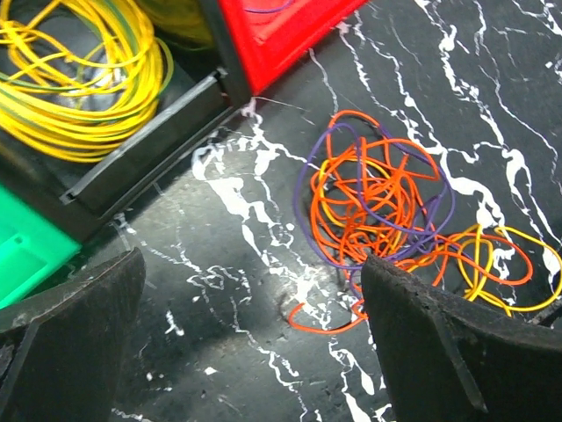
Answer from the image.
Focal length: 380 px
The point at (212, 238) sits nine inches from the camera.
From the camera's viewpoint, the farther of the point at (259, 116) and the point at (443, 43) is the point at (443, 43).
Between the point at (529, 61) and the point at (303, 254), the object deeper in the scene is the point at (529, 61).
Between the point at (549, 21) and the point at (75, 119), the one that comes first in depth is the point at (75, 119).
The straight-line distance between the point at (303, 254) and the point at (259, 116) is four inches.
